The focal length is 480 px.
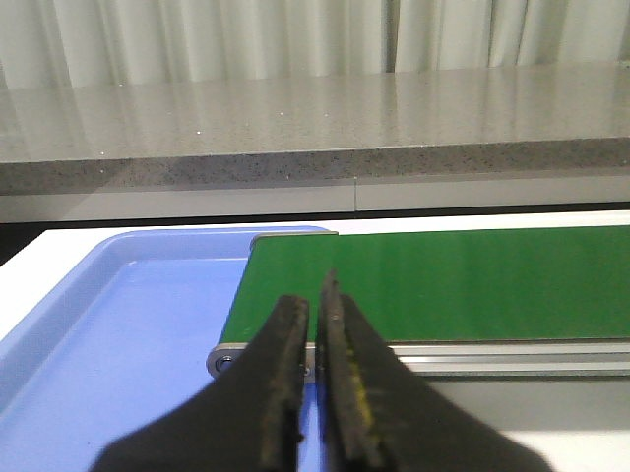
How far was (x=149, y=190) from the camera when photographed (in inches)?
24.61

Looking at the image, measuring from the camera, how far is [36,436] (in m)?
0.328

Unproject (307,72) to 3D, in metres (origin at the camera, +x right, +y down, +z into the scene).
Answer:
(-0.019, -0.331, 1.128)

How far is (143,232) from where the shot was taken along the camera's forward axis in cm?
54.5

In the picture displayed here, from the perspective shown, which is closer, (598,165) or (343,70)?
(598,165)

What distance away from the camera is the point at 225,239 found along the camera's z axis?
53.5cm

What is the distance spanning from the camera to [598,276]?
1.143 ft

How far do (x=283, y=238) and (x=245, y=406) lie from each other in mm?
368

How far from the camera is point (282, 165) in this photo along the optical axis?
597mm

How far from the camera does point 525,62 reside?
1.089 m

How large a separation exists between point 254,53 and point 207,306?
2.578 feet

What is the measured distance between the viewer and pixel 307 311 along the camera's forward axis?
108 millimetres

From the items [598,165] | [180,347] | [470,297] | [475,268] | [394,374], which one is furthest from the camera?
[598,165]

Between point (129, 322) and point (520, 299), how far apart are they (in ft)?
1.082

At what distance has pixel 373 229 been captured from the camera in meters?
0.593

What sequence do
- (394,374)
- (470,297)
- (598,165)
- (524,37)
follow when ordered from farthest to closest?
(524,37) → (598,165) → (470,297) → (394,374)

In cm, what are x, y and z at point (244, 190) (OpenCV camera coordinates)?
(-9.2, -3.1, 62.2)

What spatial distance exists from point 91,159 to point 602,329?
567mm

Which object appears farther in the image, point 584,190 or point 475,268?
point 584,190

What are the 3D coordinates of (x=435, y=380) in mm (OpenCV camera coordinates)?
(87, 120, 352)

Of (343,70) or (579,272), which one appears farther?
(343,70)

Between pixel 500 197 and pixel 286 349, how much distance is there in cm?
57.0

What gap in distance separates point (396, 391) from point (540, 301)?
0.290 m
